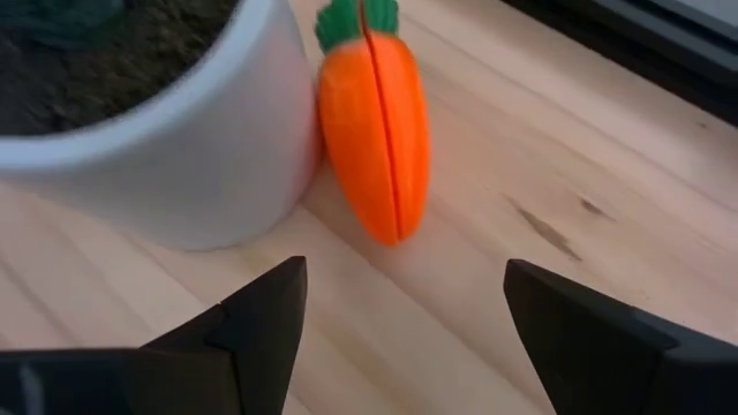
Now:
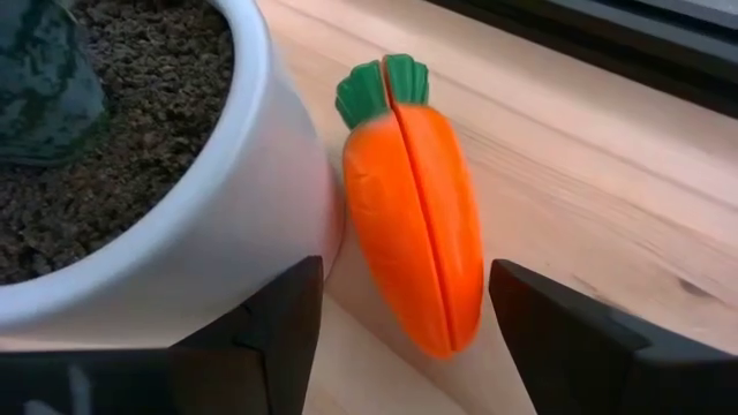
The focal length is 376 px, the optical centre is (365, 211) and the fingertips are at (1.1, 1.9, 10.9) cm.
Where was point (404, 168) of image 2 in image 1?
[371, 87]
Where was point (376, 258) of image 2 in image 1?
[341, 161]
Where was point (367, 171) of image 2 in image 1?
[339, 86]
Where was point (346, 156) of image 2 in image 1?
[322, 75]
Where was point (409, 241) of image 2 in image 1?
[371, 149]
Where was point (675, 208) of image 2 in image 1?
[589, 146]
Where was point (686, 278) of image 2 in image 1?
[588, 200]
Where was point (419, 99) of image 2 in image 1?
[389, 29]
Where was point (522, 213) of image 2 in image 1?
[467, 142]
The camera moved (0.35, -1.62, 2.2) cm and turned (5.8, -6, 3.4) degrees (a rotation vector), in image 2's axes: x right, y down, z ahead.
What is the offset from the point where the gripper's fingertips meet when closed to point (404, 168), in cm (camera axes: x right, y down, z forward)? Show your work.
In image 1: (371, 87)
Lens distortion: small
Without the rotation = (371, 87) rotated by (-5.8, 6, -3.4) degrees = (404, 126)
Disparity in y = 126 − 168 = -42 px
Pixels from centre = 126 − 211 = -85 px
Depth = (focal length × move down − pixels from centre × move ahead) ÷ disparity = (376 × (-1.62) − (-85) × 2.2) ÷ (-42) = (-609.12 − (-187)) ÷ (-42) = -422.12 ÷ (-42) = 10.1 cm
Right of the camera = (x − centre x) × depth ÷ focal length = (404 − 365) × 10.1 ÷ 376 = 1.0 cm
Down from the camera = (y − centre y) × depth ÷ focal length = (168 − 211) × 10.1 ÷ 376 = -1.2 cm
From the fingertips = (right, down, depth) − fingertips = (1.0, -1.2, 10.1) − (1.1, 1.9, 10.9) = (-0.1, -3.1, -0.8) cm
Between the fingers? no
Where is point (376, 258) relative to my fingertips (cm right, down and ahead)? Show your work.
In image 1: (341, 161)
Lens distortion: small
Without the rotation = (341, 161) rotated by (-5.8, 6, -3.4) degrees = (379, 200)
Disparity in y = 200 − 258 = -58 px
Pixels from centre = 200 − 211 = -11 px
Depth = (focal length × move down − pixels from centre × move ahead) ÷ disparity = (376 × (-1.62) − (-11) × 2.2) ÷ (-58) = (-609.12 − (-24.2)) ÷ (-58) = -584.92 ÷ (-58) = 10.1 cm
Right of the camera = (x − centre x) × depth ÷ focal length = (376 − 365) × 10.1 ÷ 376 = 0.3 cm
Down from the camera = (y − centre y) × depth ÷ focal length = (258 − 211) × 10.1 ÷ 376 = 1.3 cm
From the fingertips = (right, down, depth) − fingertips = (0.3, 1.3, 10.1) − (1.1, 1.9, 10.9) = (-0.8, -0.6, -0.8) cm
Between the fingers? yes
